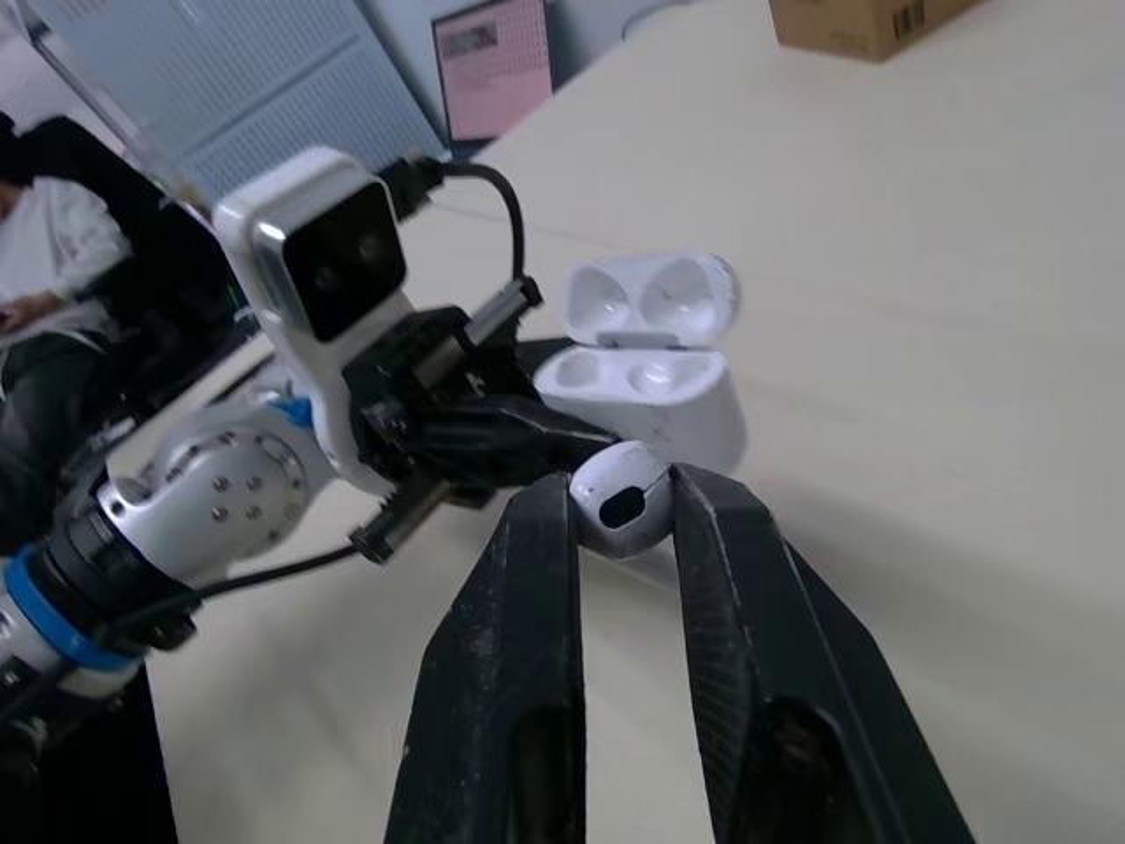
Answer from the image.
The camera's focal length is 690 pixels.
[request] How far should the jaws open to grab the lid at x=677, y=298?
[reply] 0.021 metres
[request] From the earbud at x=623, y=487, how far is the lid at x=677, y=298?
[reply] 0.065 metres
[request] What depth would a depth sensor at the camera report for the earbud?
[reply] 0.098 metres
